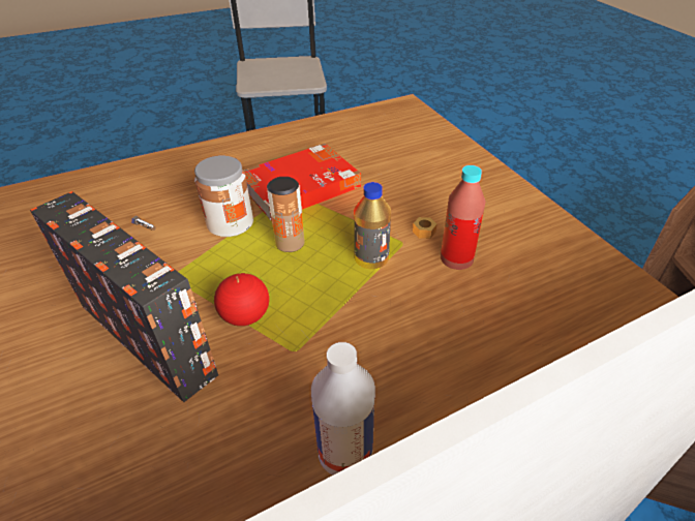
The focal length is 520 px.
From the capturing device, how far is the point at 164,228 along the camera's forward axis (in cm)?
99.7

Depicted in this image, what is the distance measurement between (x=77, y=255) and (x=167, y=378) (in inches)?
7.68

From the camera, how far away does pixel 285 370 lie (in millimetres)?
753

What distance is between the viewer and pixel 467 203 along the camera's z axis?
2.652ft

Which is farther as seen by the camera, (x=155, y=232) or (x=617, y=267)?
(x=155, y=232)

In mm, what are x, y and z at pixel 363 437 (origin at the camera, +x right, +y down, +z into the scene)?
(19, 201, 584)

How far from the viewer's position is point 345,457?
599 millimetres

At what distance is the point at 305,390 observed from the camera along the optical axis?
72.8cm

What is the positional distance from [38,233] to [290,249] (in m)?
0.472

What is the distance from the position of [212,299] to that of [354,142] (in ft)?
1.825

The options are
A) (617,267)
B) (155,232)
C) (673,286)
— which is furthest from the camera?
(673,286)

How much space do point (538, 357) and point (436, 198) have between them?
1.365ft

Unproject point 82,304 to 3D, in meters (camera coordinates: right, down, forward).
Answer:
(-0.416, 0.069, 0.842)

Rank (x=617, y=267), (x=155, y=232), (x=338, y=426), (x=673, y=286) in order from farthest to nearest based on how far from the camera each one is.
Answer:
(x=673, y=286) > (x=155, y=232) > (x=617, y=267) > (x=338, y=426)

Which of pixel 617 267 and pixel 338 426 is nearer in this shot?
pixel 338 426

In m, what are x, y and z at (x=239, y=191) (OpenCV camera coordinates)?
(-0.189, -0.121, 0.922)

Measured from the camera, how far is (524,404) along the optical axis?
0.366 meters

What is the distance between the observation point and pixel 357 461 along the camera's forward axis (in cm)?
61.4

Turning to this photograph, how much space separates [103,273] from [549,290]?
0.672 metres

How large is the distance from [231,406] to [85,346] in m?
0.255

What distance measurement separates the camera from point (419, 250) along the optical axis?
939 mm

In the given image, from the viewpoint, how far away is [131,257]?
2.120 feet
